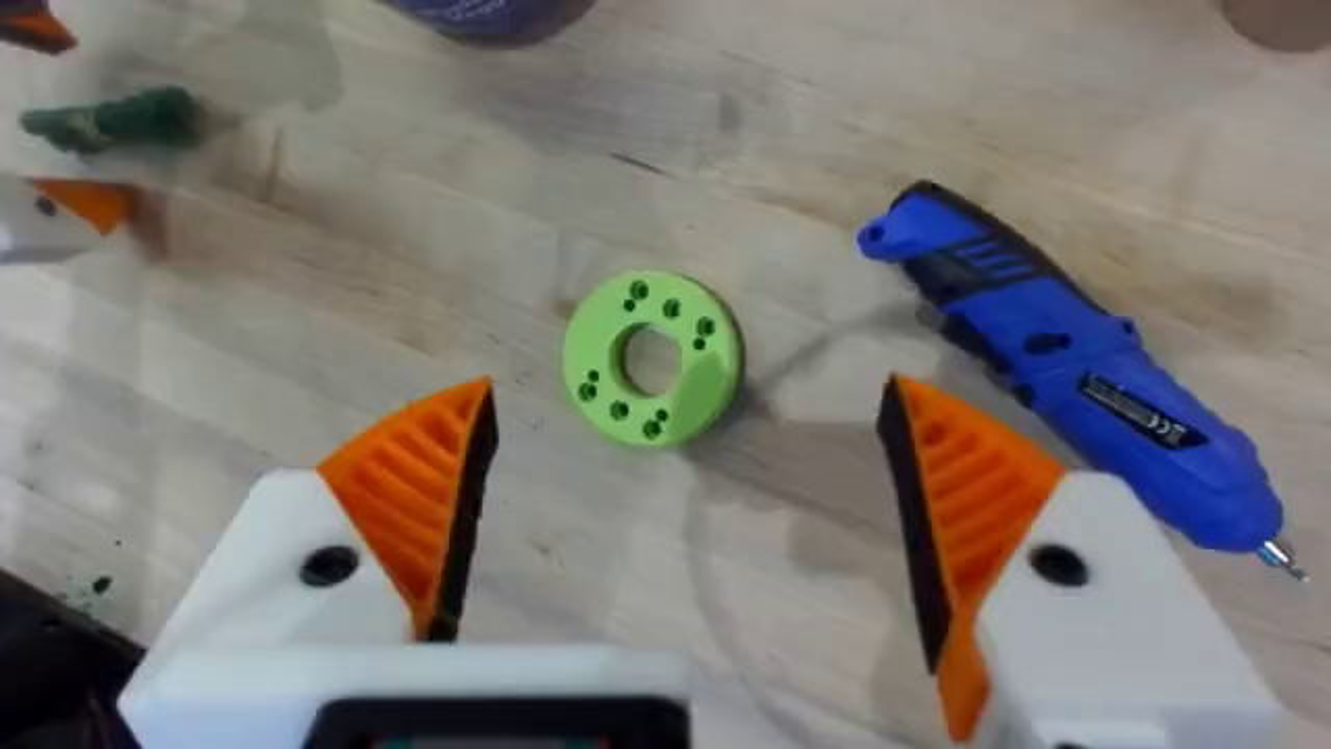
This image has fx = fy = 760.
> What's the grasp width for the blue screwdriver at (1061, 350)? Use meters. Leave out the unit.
0.050
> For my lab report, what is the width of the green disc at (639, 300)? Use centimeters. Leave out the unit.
8.9
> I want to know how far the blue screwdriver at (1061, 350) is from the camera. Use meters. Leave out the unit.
0.314
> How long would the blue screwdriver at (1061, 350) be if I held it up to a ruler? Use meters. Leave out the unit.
0.224
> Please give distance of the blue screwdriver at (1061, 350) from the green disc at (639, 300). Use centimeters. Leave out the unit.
18.9
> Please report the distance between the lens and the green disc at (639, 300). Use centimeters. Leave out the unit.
37.6
